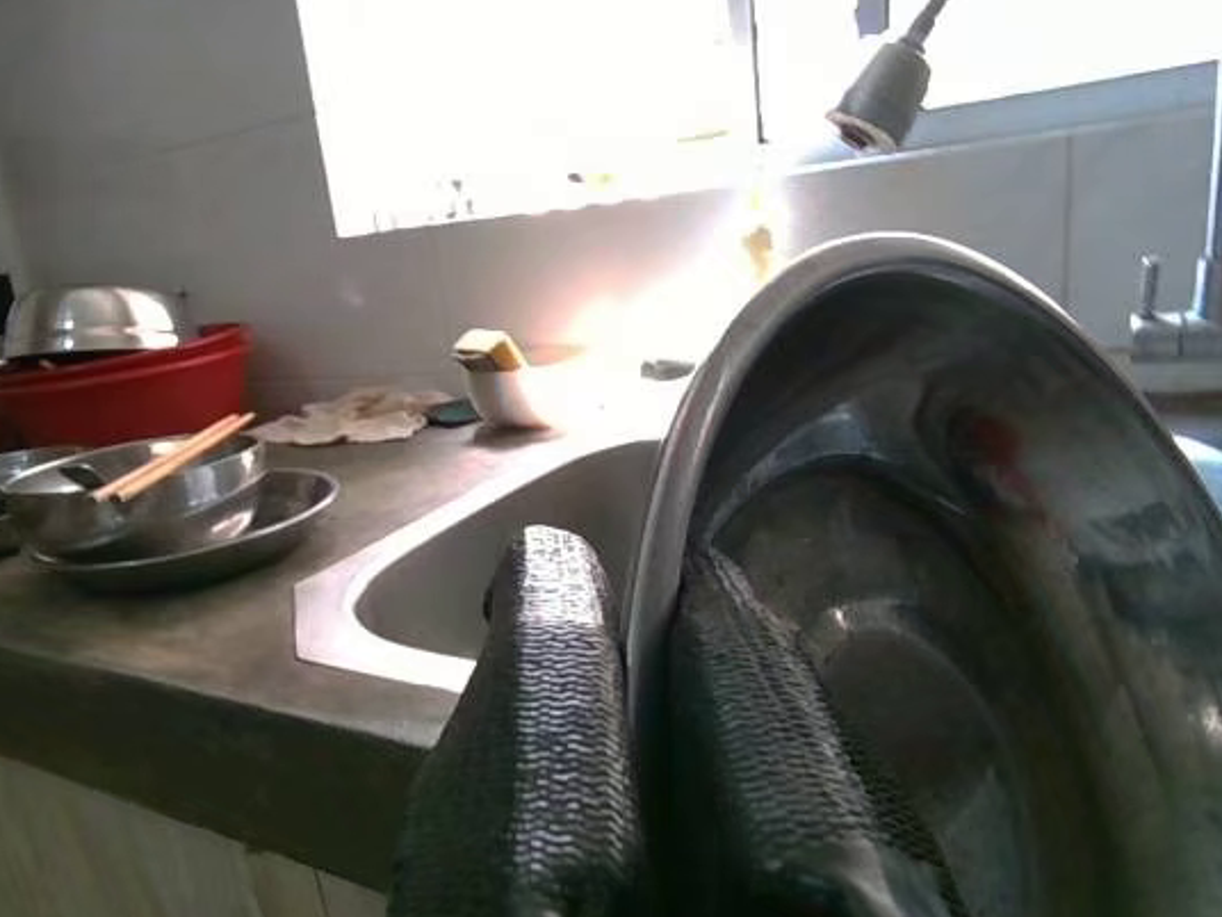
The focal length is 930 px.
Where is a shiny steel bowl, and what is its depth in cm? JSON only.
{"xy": [78, 318], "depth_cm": 91.1}
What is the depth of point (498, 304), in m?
0.912
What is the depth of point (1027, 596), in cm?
18.0
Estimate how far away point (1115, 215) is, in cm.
62.2
